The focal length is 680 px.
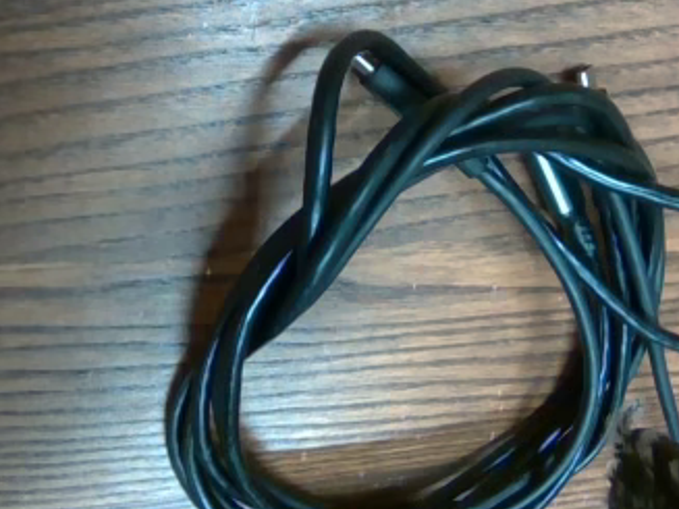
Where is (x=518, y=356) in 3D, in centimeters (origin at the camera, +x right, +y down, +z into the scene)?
(5.2, 3.0, 20.3)

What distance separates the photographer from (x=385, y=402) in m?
0.196

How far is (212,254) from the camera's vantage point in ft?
0.538

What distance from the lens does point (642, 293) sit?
185 mm

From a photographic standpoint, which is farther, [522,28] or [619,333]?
[619,333]

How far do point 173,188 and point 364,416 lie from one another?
87 mm

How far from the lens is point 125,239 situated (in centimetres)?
15.6

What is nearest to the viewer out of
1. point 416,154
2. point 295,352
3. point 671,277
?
point 416,154

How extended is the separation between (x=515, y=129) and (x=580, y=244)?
56 mm

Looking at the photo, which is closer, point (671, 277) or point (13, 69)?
point (13, 69)

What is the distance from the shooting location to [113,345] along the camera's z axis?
0.544 ft

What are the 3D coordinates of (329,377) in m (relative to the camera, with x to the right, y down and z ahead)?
(-0.003, 0.033, 0.188)

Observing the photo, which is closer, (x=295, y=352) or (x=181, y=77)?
(x=181, y=77)

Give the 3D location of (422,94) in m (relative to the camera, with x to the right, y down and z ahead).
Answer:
(0.019, -0.037, 0.154)

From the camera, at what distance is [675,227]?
0.659ft

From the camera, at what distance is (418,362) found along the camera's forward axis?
19.4 centimetres

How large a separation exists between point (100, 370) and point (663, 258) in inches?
6.06

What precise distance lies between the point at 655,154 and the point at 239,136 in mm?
114

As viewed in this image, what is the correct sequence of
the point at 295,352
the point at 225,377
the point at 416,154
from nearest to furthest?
the point at 416,154 < the point at 225,377 < the point at 295,352

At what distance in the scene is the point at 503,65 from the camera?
0.166 m

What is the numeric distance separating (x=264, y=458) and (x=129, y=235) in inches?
3.02

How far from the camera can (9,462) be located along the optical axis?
17.0 centimetres

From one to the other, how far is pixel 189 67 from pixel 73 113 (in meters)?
0.027
